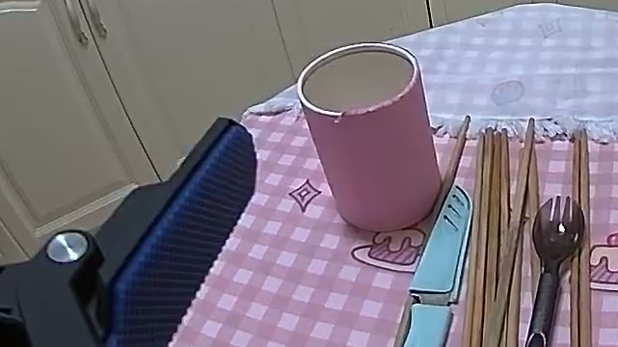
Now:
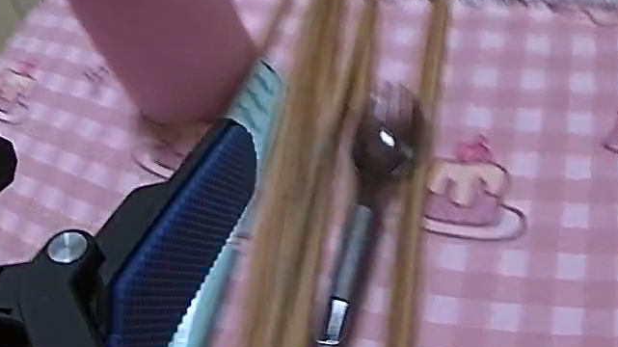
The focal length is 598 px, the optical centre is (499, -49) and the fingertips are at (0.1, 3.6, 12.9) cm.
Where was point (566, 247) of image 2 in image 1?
out of view
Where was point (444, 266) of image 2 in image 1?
[607, 310]
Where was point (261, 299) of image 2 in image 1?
[474, 343]
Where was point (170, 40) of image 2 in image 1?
[397, 167]
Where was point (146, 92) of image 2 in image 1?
[369, 208]
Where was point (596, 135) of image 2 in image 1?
out of view
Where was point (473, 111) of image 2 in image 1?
[614, 213]
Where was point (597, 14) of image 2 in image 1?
out of view
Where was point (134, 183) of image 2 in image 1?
[354, 273]
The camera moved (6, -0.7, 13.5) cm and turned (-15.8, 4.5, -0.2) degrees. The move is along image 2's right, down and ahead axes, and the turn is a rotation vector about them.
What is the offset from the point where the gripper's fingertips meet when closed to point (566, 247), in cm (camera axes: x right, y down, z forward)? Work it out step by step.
In image 1: out of view, so can't triangulate
Depth by eye: about 22.4 cm
Right of the camera: about 2.8 cm
Down from the camera: about 12.3 cm
From the fingertips = (right, down, depth) - fingertips = (2.8, 12.3, 22.4) - (0.1, 3.6, 12.9) = (2.7, 8.7, 9.5) cm
Between the fingers? no
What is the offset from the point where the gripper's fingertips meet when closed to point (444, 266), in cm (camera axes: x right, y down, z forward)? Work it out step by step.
In image 1: (607, 310)
Lens distortion: too large to triangulate
Depth by eye: about 22.0 cm
Right of the camera: about -2.2 cm
Down from the camera: about 13.0 cm
From the fingertips = (right, down, depth) - fingertips = (-2.2, 13.0, 22.0) - (0.1, 3.6, 12.9) = (-2.3, 9.4, 9.1) cm
Between the fingers? no
